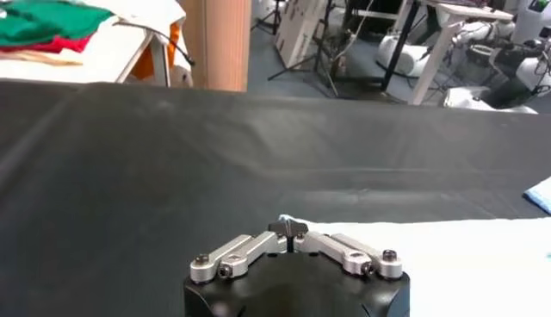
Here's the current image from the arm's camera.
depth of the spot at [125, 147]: 30.7 cm
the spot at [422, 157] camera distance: 36.4 cm
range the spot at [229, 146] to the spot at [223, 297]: 21.0 cm
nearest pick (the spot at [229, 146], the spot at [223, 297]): the spot at [223, 297]
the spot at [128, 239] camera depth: 22.8 cm
